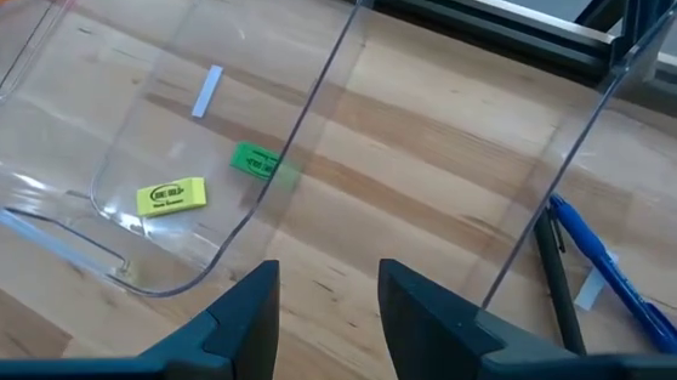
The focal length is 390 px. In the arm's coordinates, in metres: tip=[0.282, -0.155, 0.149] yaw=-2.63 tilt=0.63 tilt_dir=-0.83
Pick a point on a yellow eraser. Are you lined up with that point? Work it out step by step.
Yellow eraser: pixel (170, 197)
Going straight down, the gripper lands at: (352, 294)
Error right in the image ≈ -0.127 m
Error up in the image ≈ 0.068 m
Image right, in the arm's axes = (cos(yaw), sin(yaw)) = (cos(-2.63), sin(-2.63)) = (-0.872, -0.490)
Image up, in the arm's axes = (-sin(yaw), cos(yaw)) = (0.490, -0.872)
Move = error right * image right + error up * image up = -0.127 * (-0.872, -0.490) + 0.068 * (0.490, -0.872) = (0.144, 0.003) m
Target = tip + move = (0.282, -0.155) + (0.144, 0.003) = (0.426, -0.152) m
Length of the move = sqrt(0.144^2 + 0.003^2) = 0.144 m
Lined up (within 0.02 m)? 0.144 >= 0.02, so no
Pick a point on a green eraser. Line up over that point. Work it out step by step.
Green eraser: pixel (256, 160)
Going straight down, the gripper lands at: (352, 294)
Error right in the image ≈ -0.064 m
Error up in the image ≈ 0.092 m
Image right, in the arm's axes = (cos(yaw), sin(yaw)) = (cos(-2.63), sin(-2.63)) = (-0.872, -0.490)
Image up, in the arm's axes = (-sin(yaw), cos(yaw)) = (0.490, -0.872)
Move = error right * image right + error up * image up = -0.064 * (-0.872, -0.490) + 0.092 * (0.490, -0.872) = (0.101, -0.049) m
Target = tip + move = (0.282, -0.155) + (0.101, -0.049) = (0.383, -0.204) m
Length of the move = sqrt(0.101^2 + (-0.049)^2) = 0.112 m
Lined up already (within 0.02 m)? 0.112 >= 0.02, so no
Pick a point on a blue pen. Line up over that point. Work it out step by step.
Blue pen: pixel (620, 281)
Going straight down, the gripper lands at: (352, 294)
Error right in the image ≈ 0.161 m
Error up in the image ≈ 0.006 m
Image right, in the arm's axes = (cos(yaw), sin(yaw)) = (cos(-2.63), sin(-2.63)) = (-0.872, -0.490)
Image up, in the arm's axes = (-sin(yaw), cos(yaw)) = (0.490, -0.872)
Move = error right * image right + error up * image up = 0.161 * (-0.872, -0.490) + 0.006 * (0.490, -0.872) = (-0.137, -0.084) m
Target = tip + move = (0.282, -0.155) + (-0.137, -0.084) = (0.145, -0.239) m
Length of the move = sqrt((-0.137)^2 + (-0.084)^2) = 0.161 m
Lined up already (within 0.02 m)? 0.161 >= 0.02, so no
